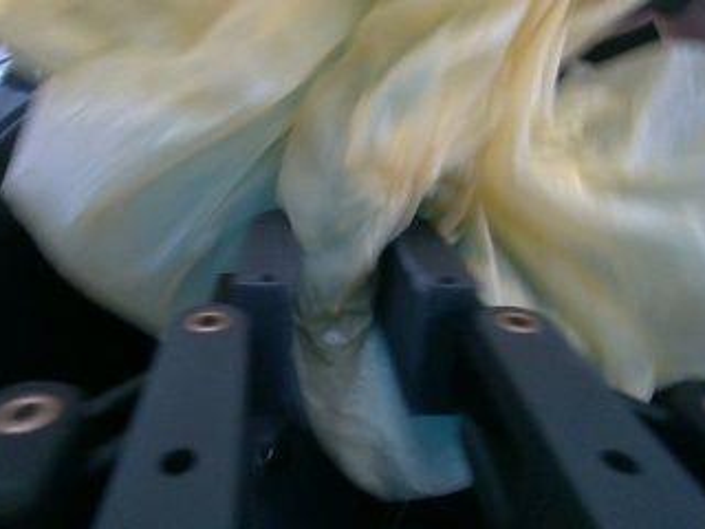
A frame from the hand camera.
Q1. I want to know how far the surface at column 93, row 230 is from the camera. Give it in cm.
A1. 10.4 cm

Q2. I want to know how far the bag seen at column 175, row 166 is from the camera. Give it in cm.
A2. 9.9 cm

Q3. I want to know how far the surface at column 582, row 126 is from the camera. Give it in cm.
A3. 11.0 cm

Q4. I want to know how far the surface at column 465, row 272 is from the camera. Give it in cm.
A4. 8.7 cm

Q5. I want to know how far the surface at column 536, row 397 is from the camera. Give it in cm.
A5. 6.1 cm

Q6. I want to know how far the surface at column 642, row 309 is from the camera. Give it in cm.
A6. 10.7 cm

